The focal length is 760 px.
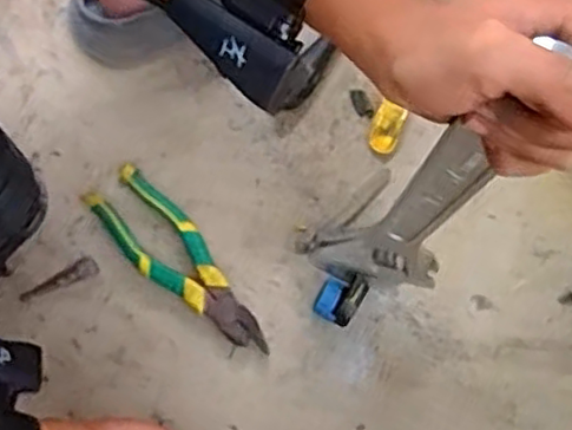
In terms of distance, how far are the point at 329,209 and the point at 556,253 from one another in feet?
0.655

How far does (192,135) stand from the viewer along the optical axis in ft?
2.247

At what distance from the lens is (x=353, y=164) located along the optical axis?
67.5 cm

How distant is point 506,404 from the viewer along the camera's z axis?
0.621 metres

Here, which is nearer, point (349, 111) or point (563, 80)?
point (563, 80)

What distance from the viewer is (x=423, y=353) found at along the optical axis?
2.069 ft

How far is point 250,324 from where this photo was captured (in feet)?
2.036

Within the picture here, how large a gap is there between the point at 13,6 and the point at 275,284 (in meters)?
0.355

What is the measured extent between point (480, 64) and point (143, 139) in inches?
17.67

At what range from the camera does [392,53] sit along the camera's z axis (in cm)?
31.6

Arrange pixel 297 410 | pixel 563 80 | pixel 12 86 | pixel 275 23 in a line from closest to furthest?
pixel 563 80 → pixel 275 23 → pixel 297 410 → pixel 12 86

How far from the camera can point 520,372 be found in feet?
2.060

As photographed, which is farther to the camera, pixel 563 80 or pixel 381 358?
pixel 381 358

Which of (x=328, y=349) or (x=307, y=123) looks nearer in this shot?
(x=328, y=349)

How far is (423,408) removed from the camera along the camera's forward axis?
2.032 feet

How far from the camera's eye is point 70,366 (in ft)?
2.040

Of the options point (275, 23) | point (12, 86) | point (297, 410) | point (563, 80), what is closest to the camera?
point (563, 80)

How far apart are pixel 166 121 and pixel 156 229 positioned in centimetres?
10.2

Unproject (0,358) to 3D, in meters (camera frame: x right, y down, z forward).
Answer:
(-0.165, 0.083, 0.449)

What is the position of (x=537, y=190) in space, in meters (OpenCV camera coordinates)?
(0.222, -0.021, 0.670)

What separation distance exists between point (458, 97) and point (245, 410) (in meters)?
0.392

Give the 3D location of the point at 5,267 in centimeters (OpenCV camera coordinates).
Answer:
(-23.2, 4.3, 64.2)

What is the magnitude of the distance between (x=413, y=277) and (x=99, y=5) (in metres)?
0.367
